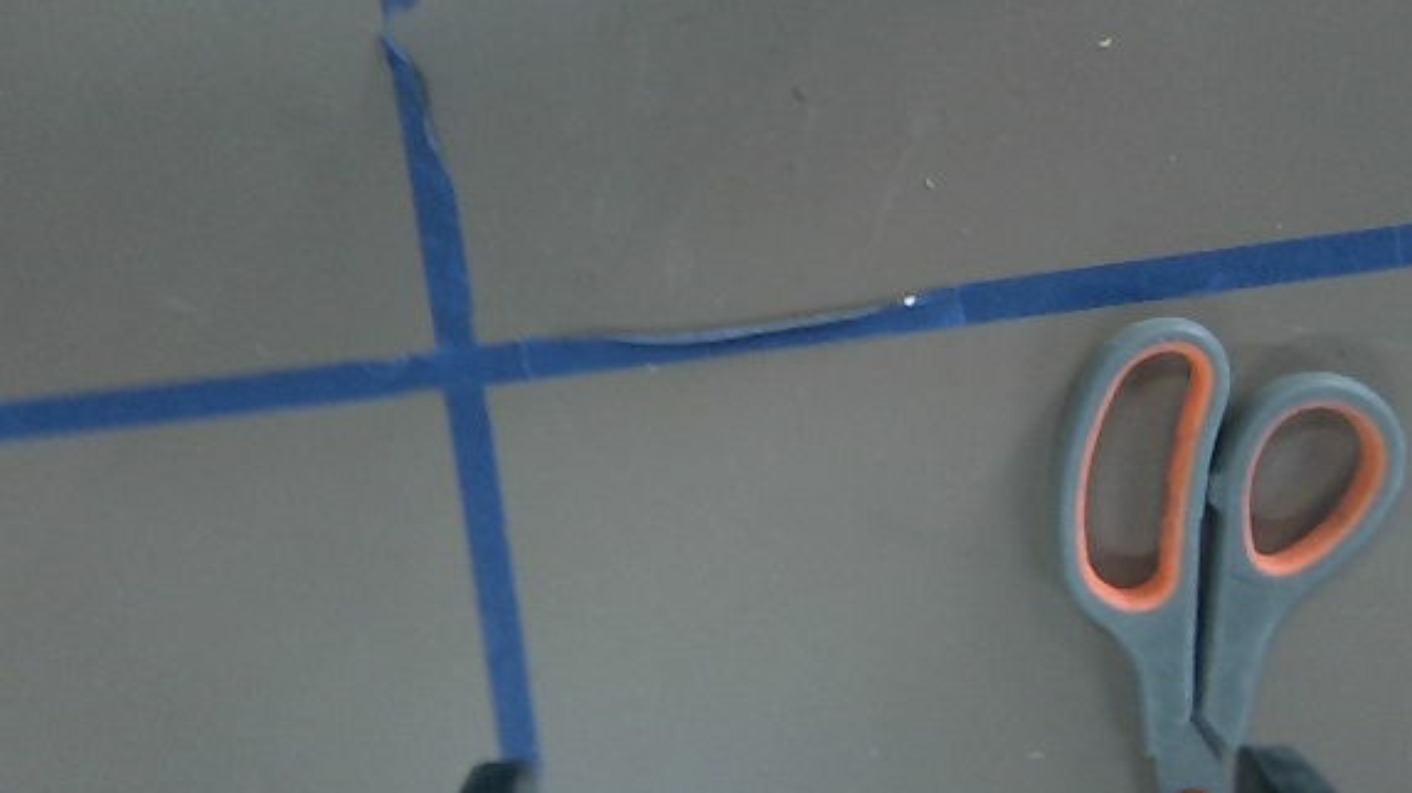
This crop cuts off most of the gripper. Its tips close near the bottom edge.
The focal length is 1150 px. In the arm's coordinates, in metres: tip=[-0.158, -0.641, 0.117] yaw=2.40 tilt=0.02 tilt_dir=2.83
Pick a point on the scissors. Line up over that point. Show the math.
Scissors: pixel (1196, 624)
Where the gripper would land: (838, 563)
Error right in the picture ≈ 0.087 m
Error up in the picture ≈ -0.018 m
Picture right, in the arm's axes = (cos(yaw), sin(yaw)) = (cos(2.40), sin(2.40)) = (-0.737, 0.675)
Picture up, in the arm's axes = (-sin(yaw), cos(yaw)) = (-0.675, -0.737)
Move = error right * picture right + error up * picture up = 0.087 * (-0.737, 0.675) + (-0.018) * (-0.675, -0.737) = (-0.052, 0.072) m
New position = tip + move = (-0.158, -0.641) + (-0.052, 0.072) = (-0.210, -0.569) m
Distance to move = sqrt((-0.052)^2 + 0.072^2) = 0.089 m
Lined up before the move (within 0.02 m)? 0.089 >= 0.02, so no
